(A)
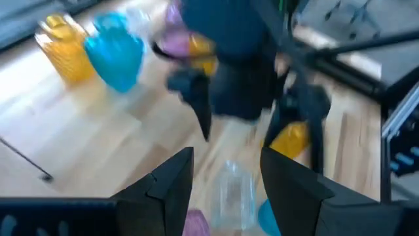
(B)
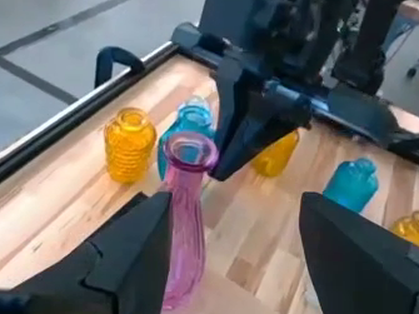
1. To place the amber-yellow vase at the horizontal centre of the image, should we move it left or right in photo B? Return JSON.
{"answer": "right"}
